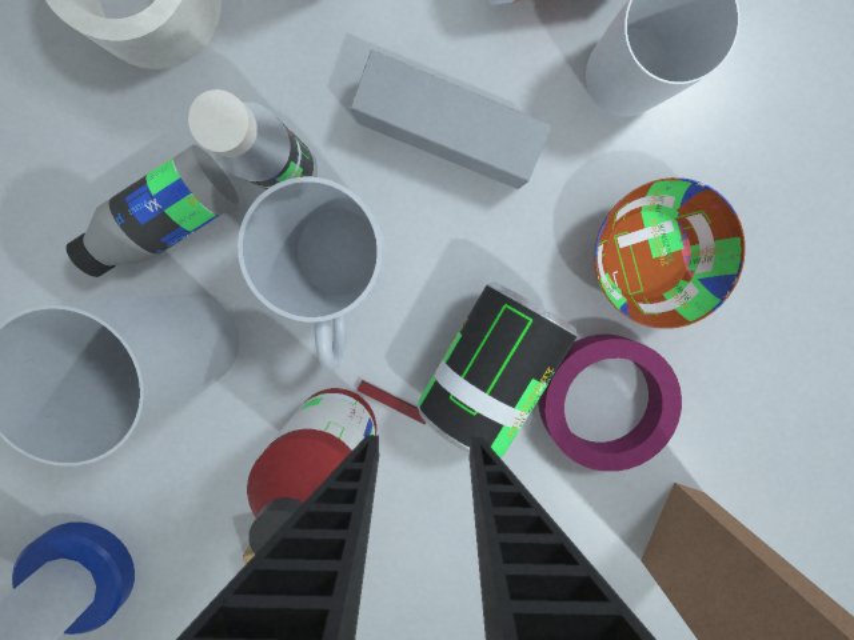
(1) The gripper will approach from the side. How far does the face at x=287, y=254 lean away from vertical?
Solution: 5 degrees
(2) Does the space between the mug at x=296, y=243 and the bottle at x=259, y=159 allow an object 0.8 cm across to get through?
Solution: yes
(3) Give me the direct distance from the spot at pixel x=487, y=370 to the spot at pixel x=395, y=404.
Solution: 10.3 cm
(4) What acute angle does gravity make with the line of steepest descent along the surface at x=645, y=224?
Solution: 90 degrees
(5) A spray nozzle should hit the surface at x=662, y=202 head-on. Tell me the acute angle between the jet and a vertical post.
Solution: 54 degrees
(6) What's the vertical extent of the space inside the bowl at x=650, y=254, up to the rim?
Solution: 3.5 cm
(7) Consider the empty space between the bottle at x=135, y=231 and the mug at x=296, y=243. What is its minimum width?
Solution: 4.2 cm
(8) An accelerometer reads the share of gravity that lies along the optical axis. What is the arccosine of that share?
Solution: 7 degrees
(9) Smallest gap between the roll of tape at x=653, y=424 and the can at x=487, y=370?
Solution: 1.0 cm
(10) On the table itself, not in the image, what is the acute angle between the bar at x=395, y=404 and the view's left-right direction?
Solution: 28 degrees
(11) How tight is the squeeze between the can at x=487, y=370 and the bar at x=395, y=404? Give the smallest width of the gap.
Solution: 0.9 cm
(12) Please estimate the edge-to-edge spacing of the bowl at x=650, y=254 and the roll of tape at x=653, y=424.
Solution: 1.7 cm
